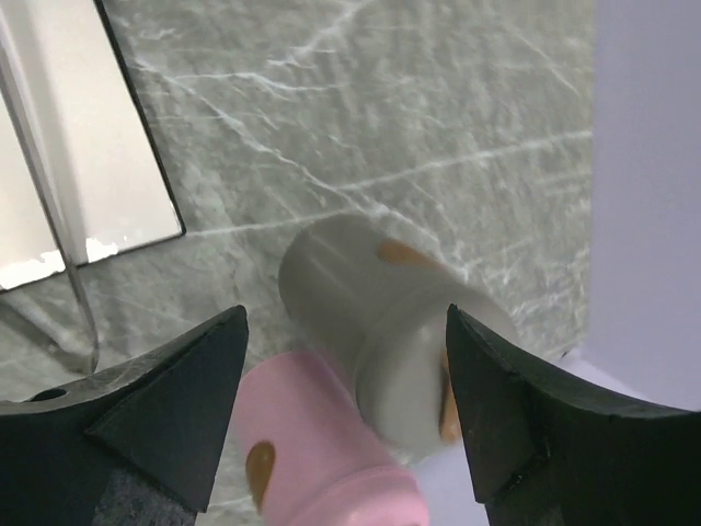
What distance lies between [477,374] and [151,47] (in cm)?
26.2

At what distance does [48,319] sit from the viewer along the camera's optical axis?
285 mm

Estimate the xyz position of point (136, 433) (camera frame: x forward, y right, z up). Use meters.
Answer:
(0.077, -0.040, -0.031)

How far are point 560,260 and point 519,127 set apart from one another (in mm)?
201

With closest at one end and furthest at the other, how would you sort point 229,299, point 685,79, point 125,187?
point 125,187 < point 229,299 < point 685,79

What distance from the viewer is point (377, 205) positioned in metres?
0.37

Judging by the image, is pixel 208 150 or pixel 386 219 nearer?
pixel 208 150

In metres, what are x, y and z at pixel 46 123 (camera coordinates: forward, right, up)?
(0.232, -0.170, 0.075)

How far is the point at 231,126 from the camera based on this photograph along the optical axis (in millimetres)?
292

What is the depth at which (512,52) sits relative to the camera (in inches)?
14.83

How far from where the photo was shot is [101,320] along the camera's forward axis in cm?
30.1

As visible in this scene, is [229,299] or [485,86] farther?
[485,86]

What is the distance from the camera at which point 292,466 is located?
29.4 cm

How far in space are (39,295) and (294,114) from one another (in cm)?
20.7

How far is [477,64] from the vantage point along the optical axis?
0.36 m

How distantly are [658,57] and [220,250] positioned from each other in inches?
16.35

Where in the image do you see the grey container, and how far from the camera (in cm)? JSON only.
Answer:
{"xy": [383, 340], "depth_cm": 23.8}

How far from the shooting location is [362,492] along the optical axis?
0.874 feet
